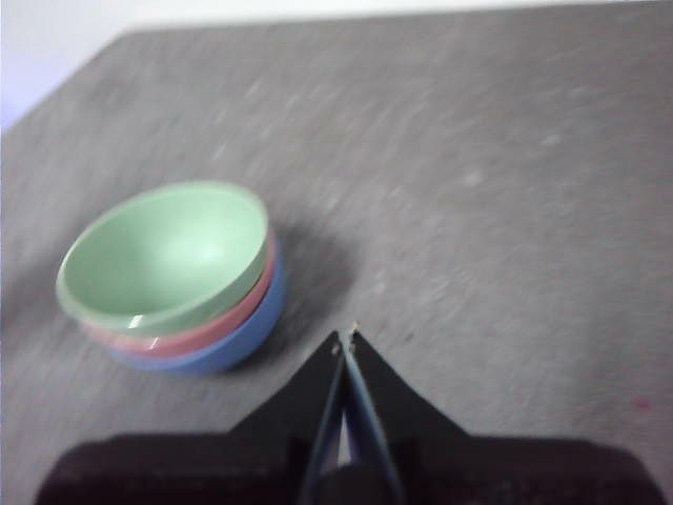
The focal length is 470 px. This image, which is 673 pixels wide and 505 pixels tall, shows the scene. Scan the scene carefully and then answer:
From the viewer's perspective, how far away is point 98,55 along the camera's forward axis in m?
0.885

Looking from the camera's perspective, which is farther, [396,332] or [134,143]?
[134,143]

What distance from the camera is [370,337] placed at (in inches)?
15.14

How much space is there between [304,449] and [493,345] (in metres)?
0.312

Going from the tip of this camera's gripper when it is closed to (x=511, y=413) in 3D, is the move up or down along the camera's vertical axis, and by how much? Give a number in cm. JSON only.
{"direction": "down", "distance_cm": 8.5}

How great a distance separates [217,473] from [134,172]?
627mm

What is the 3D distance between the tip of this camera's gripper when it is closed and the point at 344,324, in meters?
0.266

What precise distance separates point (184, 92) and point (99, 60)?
10.93 inches

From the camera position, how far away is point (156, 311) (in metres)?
0.409

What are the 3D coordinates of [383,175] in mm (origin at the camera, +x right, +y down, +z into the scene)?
(41, -80, 501)

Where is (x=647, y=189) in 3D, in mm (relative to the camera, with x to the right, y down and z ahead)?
(260, -53, 410)

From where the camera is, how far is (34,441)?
1.294 feet

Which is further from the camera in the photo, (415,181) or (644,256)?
(415,181)

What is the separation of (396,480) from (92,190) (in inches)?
25.05

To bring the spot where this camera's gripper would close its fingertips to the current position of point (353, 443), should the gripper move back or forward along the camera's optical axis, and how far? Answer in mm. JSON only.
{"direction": "back", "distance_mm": 24}

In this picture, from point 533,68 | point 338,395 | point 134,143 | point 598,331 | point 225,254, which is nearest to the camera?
point 338,395

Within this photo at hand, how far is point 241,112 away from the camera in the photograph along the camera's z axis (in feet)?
2.103

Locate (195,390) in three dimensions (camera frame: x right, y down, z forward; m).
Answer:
(-0.123, 0.115, 0.391)

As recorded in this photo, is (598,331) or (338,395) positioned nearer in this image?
(338,395)

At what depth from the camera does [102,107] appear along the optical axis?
74.2 centimetres

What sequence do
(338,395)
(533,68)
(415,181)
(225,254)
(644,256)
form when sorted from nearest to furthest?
(338,395) < (644,256) < (225,254) < (415,181) < (533,68)

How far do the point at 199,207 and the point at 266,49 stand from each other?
43.2 centimetres

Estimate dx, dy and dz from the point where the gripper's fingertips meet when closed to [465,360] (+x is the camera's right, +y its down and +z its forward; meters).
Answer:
(0.090, 0.056, 0.221)

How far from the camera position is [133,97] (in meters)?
0.738

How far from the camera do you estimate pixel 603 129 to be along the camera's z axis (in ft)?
1.530

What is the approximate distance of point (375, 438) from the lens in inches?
3.24

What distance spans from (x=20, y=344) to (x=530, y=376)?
0.468 metres
